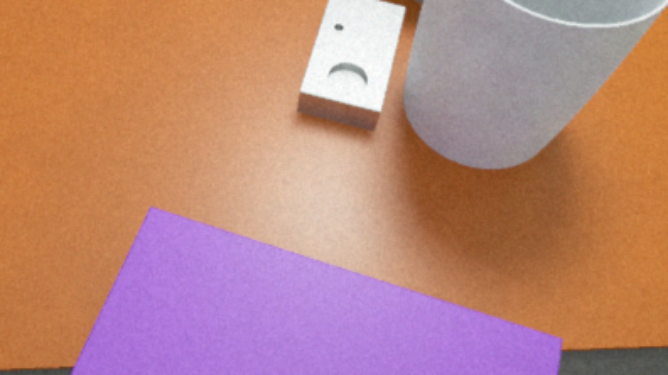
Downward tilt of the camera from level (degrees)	58°
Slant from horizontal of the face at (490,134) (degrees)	85°
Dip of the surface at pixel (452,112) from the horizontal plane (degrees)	86°
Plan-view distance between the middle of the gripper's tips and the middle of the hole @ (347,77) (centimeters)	19 cm
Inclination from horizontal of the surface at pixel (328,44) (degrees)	0°
